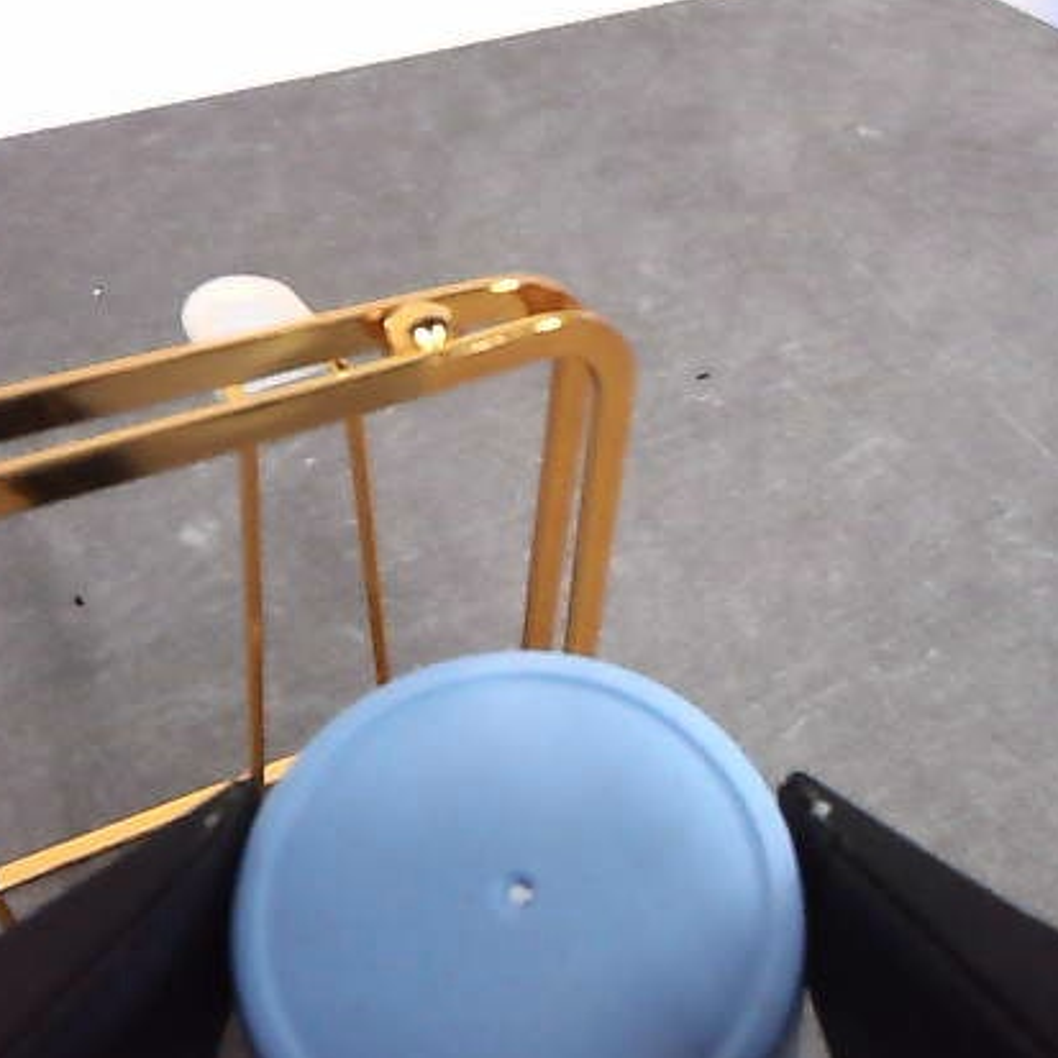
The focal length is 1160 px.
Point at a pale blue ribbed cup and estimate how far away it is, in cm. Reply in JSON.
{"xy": [518, 913], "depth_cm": 10.4}
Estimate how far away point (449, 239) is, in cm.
48.0
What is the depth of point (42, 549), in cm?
35.1
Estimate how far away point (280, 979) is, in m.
0.101
